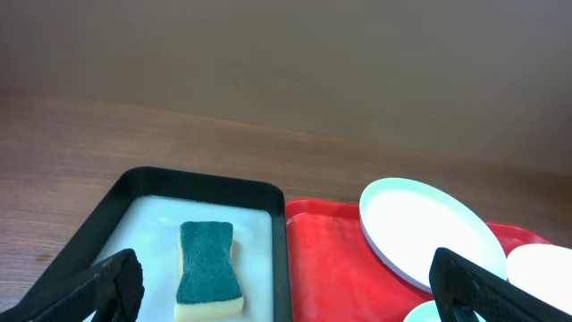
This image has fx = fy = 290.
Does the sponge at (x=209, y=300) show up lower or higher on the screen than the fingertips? The sponge at (x=209, y=300) is lower in the camera image.
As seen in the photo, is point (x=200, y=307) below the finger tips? Yes.
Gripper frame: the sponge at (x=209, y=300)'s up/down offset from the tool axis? The gripper's vertical error to the sponge, expressed in its own frame, is 12.7 centimetres down.
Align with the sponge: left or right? Measured against the claw, the sponge lies left.
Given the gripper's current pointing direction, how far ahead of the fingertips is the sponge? The along-axis distance from the fingertips to the sponge works out to 8.5 centimetres.
